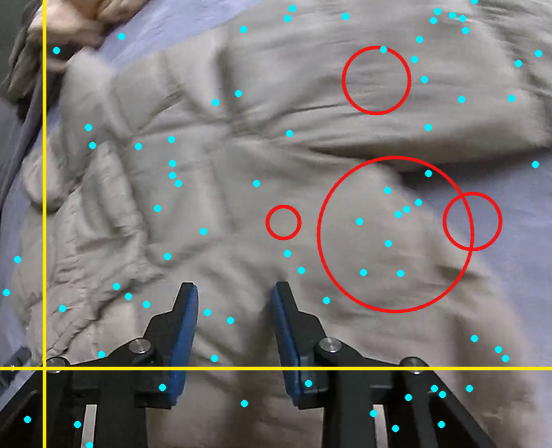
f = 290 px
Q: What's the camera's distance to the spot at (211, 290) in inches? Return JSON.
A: {"result_in": 5.8}
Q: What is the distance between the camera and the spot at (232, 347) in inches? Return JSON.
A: {"result_in": 5.3}
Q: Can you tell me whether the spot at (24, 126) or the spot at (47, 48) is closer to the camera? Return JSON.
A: {"result": "spot at (47, 48)"}
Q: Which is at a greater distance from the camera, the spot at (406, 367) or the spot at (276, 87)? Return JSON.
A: {"result": "spot at (276, 87)"}
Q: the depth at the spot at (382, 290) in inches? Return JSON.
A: {"result_in": 4.6}
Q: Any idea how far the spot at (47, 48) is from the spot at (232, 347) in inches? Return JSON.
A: {"result_in": 23.1}
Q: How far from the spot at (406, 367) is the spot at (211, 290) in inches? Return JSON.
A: {"result_in": 4.2}
